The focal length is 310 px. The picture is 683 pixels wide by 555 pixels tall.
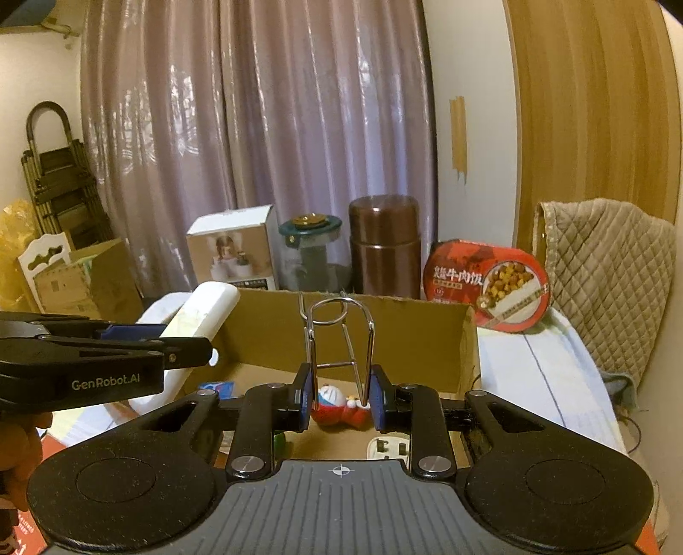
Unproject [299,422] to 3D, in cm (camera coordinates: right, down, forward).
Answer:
(-1.3, 3.9, 9.1)

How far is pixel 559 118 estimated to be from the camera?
0.404 metres

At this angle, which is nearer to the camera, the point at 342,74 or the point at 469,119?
the point at 469,119

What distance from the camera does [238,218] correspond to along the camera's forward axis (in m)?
0.482

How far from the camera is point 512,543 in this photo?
0.034 m

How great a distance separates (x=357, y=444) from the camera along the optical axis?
0.316m

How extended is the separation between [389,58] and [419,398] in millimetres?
1390

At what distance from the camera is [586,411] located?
29.0 cm

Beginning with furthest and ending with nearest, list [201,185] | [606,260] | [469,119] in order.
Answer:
[201,185], [469,119], [606,260]

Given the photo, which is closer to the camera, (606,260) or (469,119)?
(606,260)

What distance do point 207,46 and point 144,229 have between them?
1.012 meters

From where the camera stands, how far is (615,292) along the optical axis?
18.54 inches

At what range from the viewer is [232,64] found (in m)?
1.015

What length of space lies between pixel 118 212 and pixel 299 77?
1.244 metres

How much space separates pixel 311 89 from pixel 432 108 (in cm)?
50.1

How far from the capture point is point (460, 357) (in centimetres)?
32.5

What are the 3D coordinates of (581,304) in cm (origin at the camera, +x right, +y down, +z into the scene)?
(45.3, 1.6, 47.6)

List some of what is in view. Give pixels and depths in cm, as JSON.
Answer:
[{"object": "box", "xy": [410, 337], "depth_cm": 34.1}]
